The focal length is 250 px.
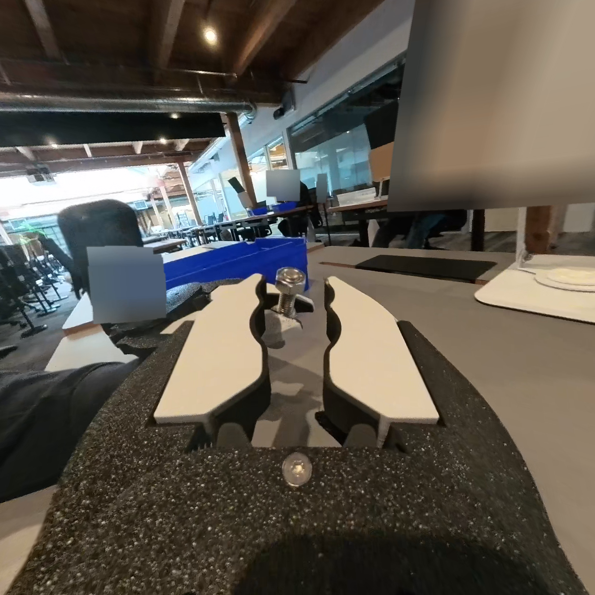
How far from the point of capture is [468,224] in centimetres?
356.1

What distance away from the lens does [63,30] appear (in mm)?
3065

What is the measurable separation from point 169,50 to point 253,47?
45.60 inches

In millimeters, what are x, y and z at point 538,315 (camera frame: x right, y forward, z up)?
(270, 279, -20)

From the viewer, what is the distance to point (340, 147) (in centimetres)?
481.4

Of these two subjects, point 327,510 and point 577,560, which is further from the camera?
point 577,560

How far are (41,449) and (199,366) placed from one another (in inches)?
9.29

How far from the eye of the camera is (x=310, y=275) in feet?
1.95

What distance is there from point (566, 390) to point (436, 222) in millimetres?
2236

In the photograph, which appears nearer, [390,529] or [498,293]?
[390,529]

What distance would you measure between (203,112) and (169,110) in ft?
2.81

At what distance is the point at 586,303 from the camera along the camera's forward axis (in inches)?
10.85

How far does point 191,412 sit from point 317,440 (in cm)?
15.5

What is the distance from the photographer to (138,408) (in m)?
0.06

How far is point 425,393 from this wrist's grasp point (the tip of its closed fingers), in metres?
0.09

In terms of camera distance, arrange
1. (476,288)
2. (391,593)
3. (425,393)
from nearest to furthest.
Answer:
(391,593) < (425,393) < (476,288)

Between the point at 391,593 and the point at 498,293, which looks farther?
the point at 498,293

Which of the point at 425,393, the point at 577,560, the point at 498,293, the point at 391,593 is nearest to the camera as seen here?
the point at 391,593

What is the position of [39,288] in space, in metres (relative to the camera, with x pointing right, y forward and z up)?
(-4.064, 3.928, 0.134)

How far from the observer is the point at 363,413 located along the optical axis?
6.4 cm

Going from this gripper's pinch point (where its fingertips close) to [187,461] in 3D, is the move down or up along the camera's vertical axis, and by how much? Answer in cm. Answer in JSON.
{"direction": "down", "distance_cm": 4.3}

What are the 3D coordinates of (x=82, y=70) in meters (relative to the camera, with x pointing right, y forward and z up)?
(-2.953, 3.434, 3.123)

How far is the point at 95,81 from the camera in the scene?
3565 millimetres

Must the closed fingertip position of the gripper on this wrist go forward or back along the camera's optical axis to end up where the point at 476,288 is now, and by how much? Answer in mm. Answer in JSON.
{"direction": "forward", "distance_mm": 226}

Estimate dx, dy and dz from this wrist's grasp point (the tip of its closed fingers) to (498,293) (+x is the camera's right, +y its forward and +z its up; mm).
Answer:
(268, 190, -5)

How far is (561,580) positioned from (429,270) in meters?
0.49

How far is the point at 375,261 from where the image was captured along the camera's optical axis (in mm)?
595
